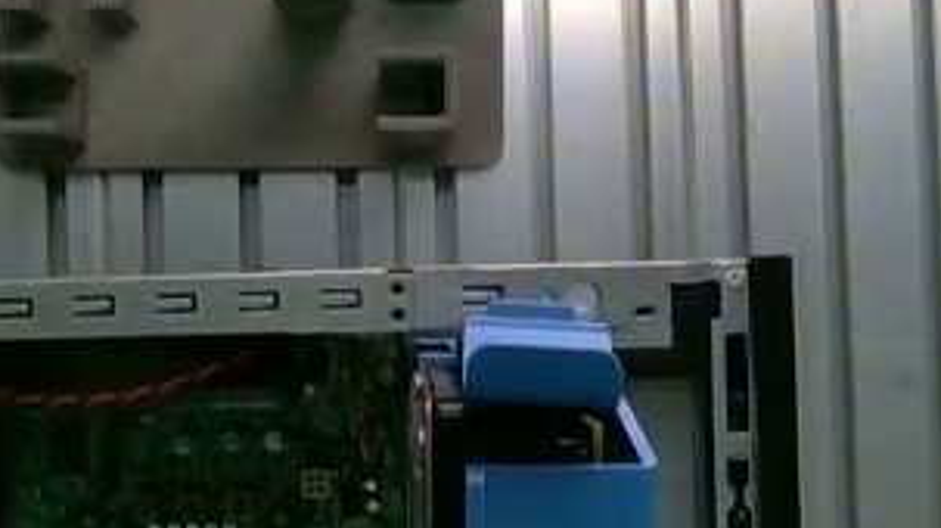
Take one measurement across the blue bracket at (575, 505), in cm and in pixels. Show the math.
Physical size ≈ 1.9 cm
Endpoints: (466, 508), (656, 504)
Size in pixels = sqrt((656 - 466)^2 + (508 - 504)^2) = 190 px
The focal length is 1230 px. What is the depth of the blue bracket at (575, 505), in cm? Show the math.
Distance = focal length * physical size / size in pixels = 1230 * 1.9 / 190 = 12.3 cm
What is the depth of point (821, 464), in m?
0.498
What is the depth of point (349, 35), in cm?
49.5
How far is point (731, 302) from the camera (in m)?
0.333
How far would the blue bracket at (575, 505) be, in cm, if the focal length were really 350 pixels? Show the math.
Distance = focal length * physical size / size in pixels = 350 * 1.9 / 190 = 3.5 cm
